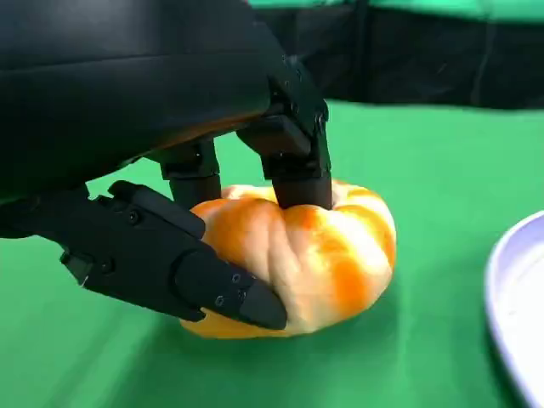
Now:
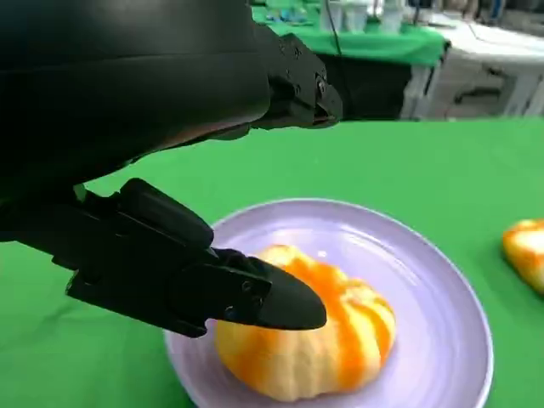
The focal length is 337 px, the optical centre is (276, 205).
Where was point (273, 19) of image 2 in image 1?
out of view
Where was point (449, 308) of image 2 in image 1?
out of view
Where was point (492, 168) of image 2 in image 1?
out of view
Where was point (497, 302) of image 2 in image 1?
out of view
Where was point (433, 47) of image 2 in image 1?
out of view
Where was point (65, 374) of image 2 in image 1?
[338, 381]
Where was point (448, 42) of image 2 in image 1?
out of view
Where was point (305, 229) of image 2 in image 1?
out of view
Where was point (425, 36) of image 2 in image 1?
out of view
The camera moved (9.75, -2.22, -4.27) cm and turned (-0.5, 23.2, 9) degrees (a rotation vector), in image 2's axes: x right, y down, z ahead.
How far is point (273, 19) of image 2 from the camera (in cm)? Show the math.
Match in image 1: out of view, so can't triangulate
Estimated depth: about 79.6 cm
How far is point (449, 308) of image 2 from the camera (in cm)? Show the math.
Match in image 1: out of view, so can't triangulate
Estimated depth: about 21.7 cm
